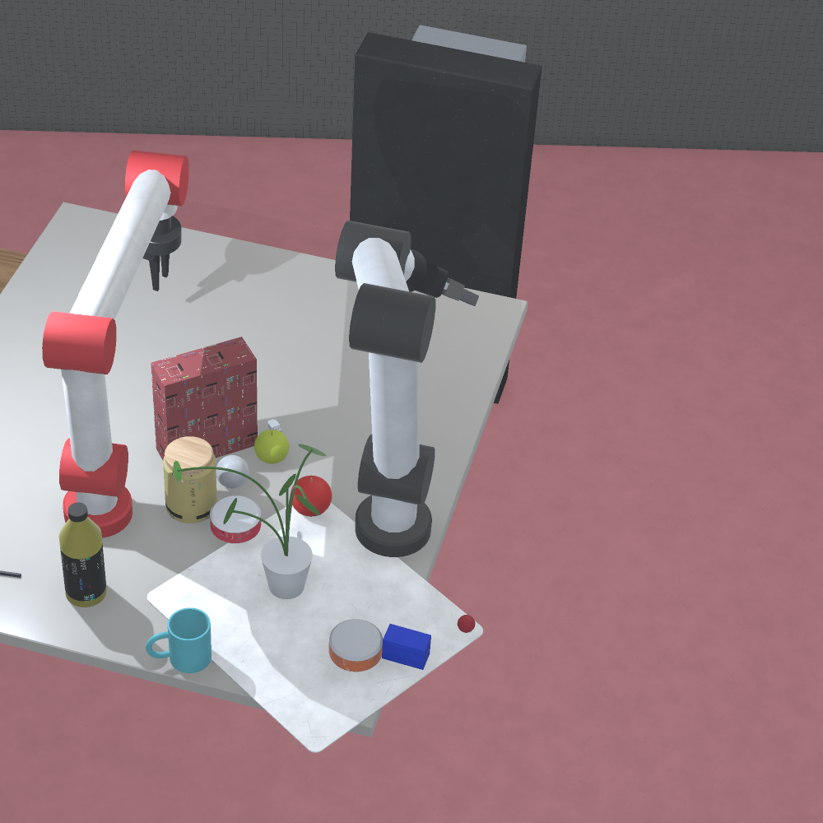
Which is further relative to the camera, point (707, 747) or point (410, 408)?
point (707, 747)

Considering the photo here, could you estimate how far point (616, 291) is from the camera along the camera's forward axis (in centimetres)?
497.5

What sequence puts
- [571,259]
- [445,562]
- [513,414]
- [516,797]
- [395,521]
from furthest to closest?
[571,259]
[513,414]
[445,562]
[516,797]
[395,521]

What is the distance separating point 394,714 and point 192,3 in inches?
83.79

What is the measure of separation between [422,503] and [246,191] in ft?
7.421

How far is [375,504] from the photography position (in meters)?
3.164

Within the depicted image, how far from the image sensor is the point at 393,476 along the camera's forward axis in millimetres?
3082

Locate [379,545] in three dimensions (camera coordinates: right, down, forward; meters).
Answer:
(-0.052, 0.221, 3.172)

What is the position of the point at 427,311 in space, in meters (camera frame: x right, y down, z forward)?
(0.023, -0.143, 2.750)

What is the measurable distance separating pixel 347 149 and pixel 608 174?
0.732m

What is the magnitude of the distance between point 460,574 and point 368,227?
126.1 centimetres

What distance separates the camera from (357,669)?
3.003 metres

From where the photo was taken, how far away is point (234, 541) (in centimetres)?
318.7

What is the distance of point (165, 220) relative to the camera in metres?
3.400

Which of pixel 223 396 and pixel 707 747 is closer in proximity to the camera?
pixel 223 396

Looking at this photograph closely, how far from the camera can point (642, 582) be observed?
424.7 cm

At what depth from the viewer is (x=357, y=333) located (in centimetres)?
276.5

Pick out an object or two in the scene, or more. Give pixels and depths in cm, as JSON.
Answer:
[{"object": "can", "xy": [355, 645], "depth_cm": 300.6}, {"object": "block", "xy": [406, 646], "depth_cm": 299.6}]
